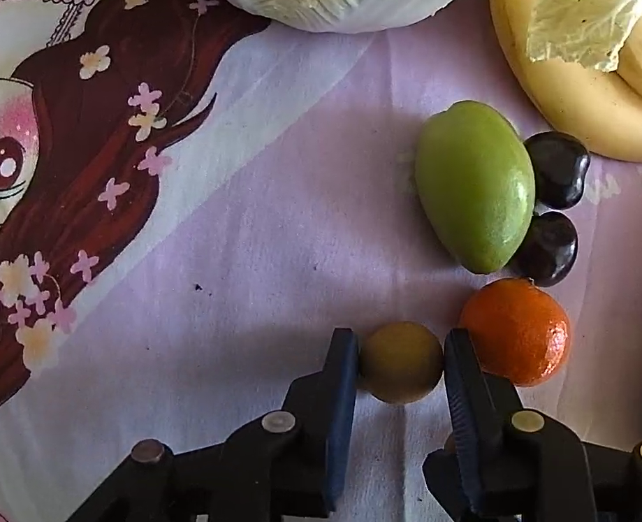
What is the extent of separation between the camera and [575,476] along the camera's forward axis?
5.8cm

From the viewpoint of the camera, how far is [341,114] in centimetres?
14.0

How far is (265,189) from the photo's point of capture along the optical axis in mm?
135

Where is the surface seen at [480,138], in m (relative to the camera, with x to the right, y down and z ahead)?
(0.046, -0.036, 0.115)

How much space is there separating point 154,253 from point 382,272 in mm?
74

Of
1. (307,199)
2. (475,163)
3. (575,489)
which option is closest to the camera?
(575,489)

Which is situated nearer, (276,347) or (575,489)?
(575,489)

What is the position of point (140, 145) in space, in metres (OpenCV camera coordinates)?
(-0.061, -0.036, 0.130)

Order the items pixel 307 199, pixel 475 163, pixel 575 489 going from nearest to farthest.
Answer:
pixel 575 489
pixel 475 163
pixel 307 199

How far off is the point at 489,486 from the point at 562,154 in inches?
4.72

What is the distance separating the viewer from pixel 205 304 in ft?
0.425

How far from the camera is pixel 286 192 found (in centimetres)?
13.5

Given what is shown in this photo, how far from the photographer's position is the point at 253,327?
5.15 inches

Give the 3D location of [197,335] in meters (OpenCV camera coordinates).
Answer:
(-0.039, 0.023, 0.129)

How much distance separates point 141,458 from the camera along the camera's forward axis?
73mm

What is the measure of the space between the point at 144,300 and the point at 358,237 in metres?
0.072

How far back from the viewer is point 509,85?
0.150 metres

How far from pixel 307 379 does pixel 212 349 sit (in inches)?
1.58

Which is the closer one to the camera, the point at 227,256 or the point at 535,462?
the point at 535,462

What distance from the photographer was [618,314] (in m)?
0.152

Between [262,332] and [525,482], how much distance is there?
0.289 ft

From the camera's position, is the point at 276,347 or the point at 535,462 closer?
the point at 535,462

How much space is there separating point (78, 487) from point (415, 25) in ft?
0.693
